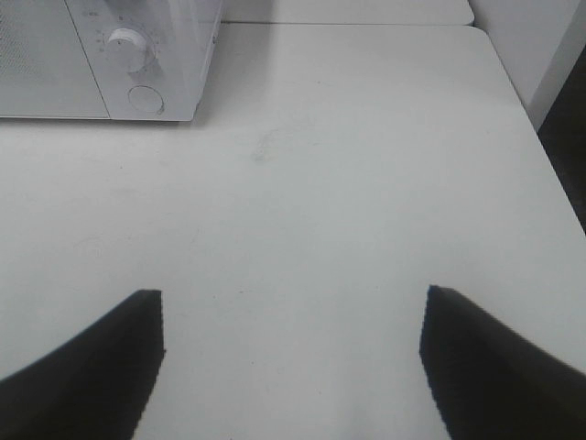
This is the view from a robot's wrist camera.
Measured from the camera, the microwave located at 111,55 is 435 millimeters away.
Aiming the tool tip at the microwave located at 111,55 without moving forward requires 164 millimeters to the left and 47 millimeters up.
